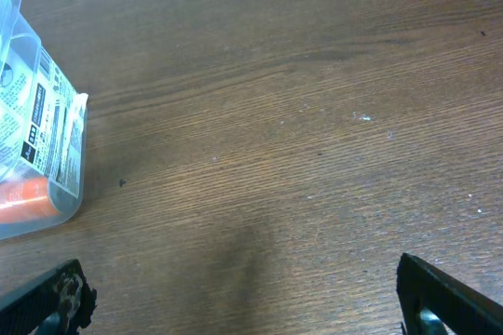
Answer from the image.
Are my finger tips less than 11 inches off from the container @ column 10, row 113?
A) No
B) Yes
B
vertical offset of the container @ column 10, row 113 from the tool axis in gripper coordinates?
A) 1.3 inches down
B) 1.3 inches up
B
